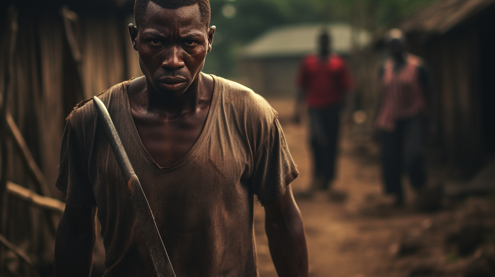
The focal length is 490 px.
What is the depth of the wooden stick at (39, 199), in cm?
328.9
